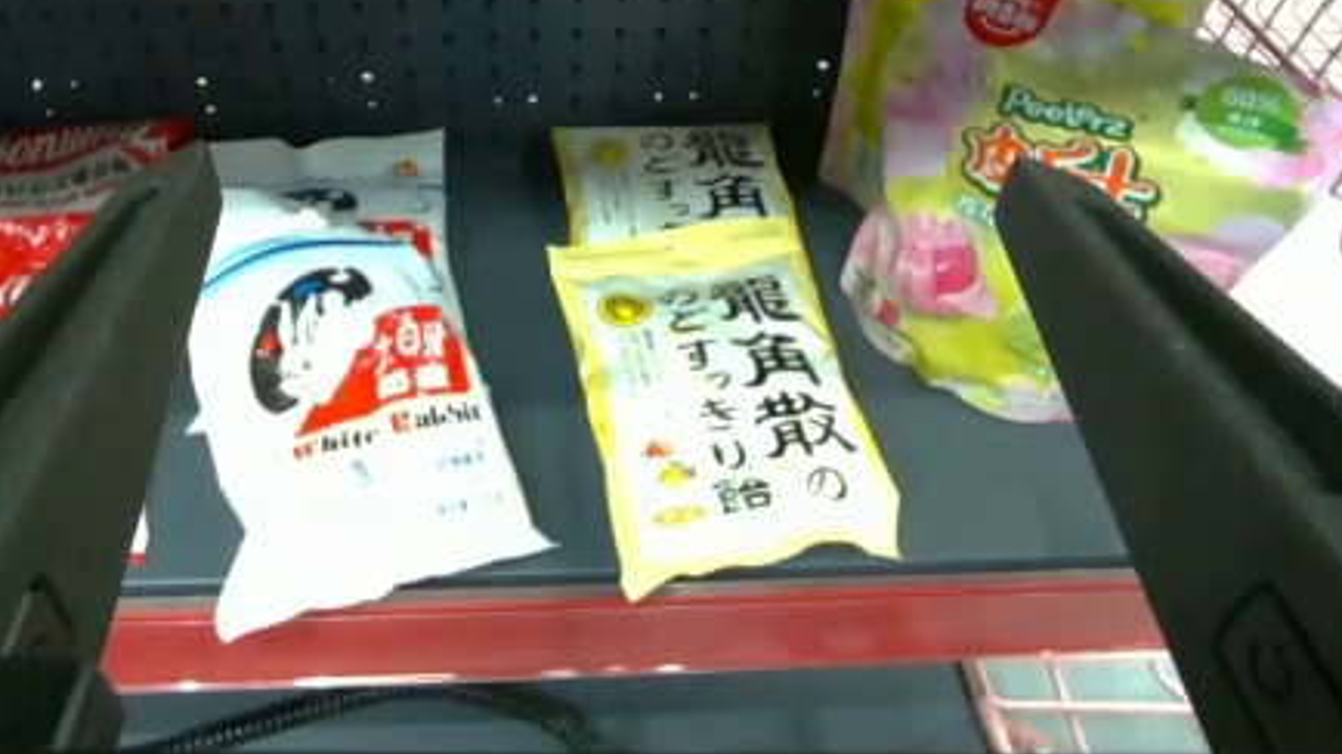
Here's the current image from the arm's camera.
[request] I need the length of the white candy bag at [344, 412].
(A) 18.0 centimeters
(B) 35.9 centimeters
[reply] A
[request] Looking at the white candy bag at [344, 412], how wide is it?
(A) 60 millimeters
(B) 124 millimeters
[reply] B
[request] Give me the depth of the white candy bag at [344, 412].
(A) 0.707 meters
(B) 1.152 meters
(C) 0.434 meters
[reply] C
